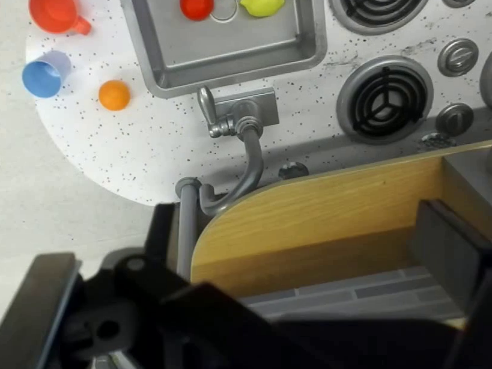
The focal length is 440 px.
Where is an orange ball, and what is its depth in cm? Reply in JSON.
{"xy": [115, 91], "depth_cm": 58.8}
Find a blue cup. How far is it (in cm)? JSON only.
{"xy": [45, 72], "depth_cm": 55.7}
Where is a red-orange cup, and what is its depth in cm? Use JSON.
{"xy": [53, 4], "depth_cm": 52.5}
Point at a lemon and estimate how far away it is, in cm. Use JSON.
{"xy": [262, 1], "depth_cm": 58.3}
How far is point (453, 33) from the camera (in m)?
0.572
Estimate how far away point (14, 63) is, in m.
1.152
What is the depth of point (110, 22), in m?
0.573
